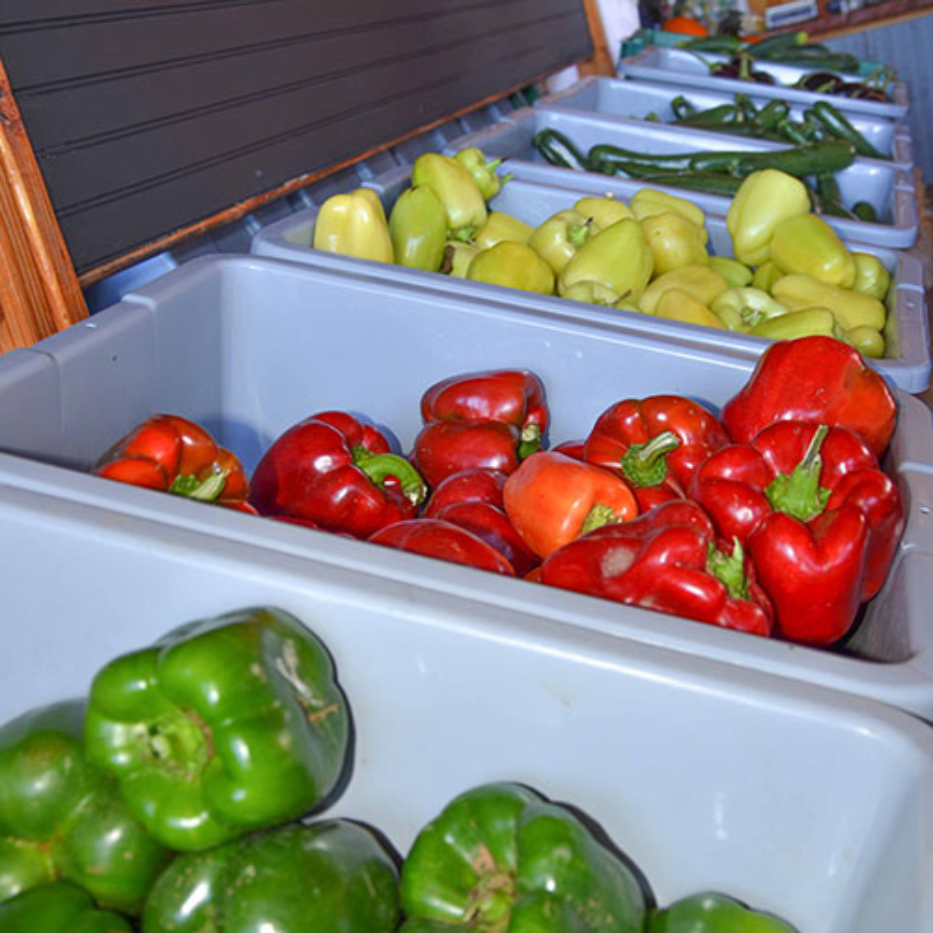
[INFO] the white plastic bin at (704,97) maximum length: 47.8 centimetres.
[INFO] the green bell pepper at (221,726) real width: 9.0 centimetres.
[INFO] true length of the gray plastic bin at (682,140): 49.0 centimetres.
